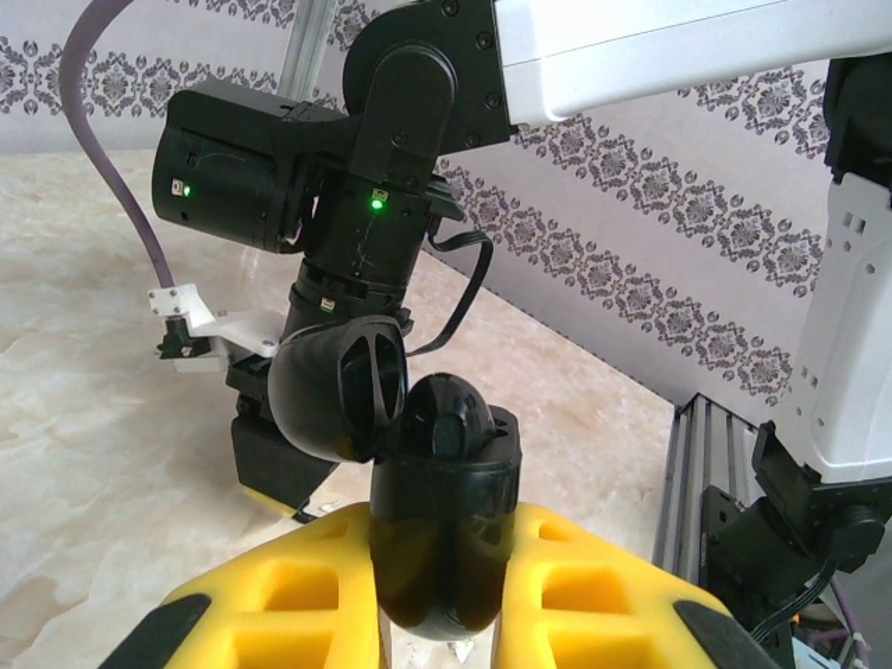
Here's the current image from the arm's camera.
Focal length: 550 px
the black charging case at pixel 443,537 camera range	2.7 in.
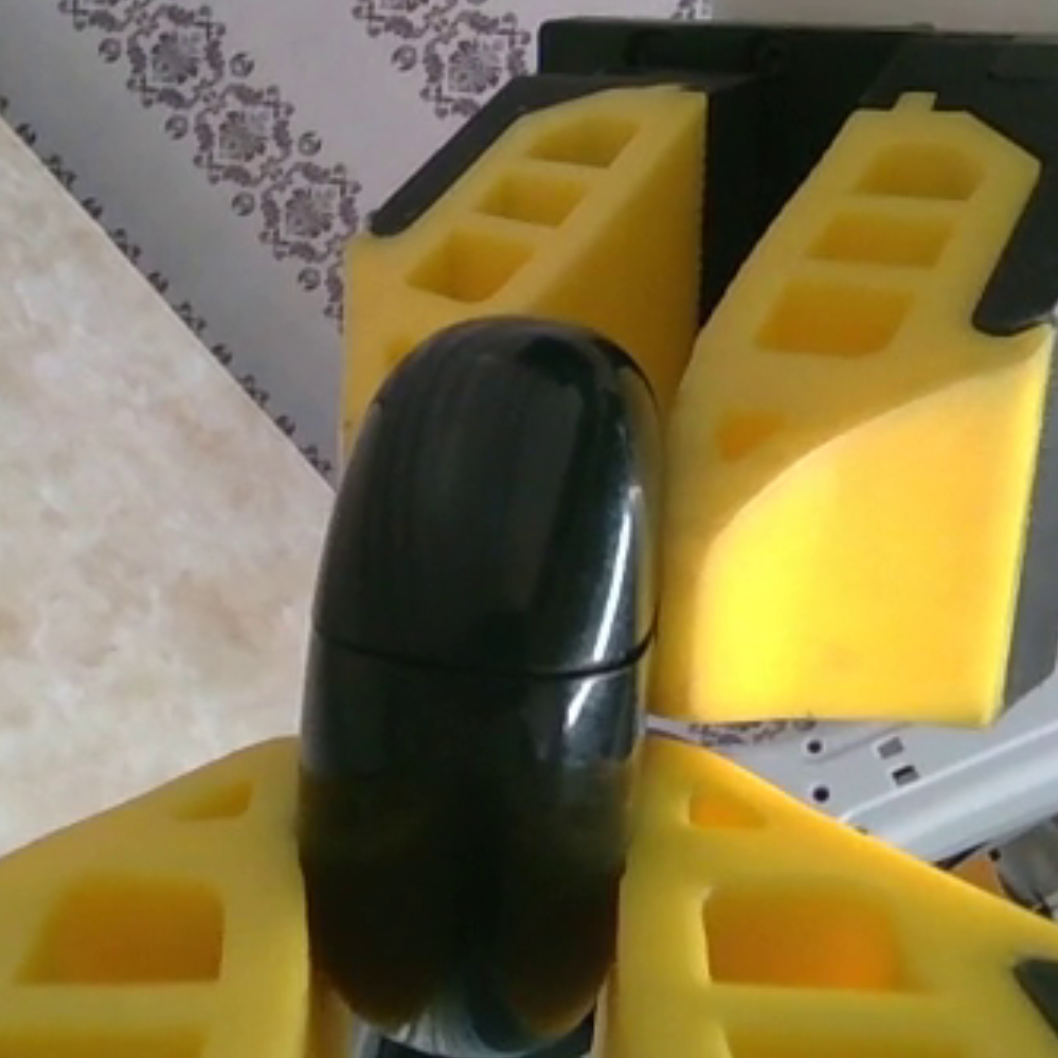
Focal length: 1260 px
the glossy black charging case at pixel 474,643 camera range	2.7 in.
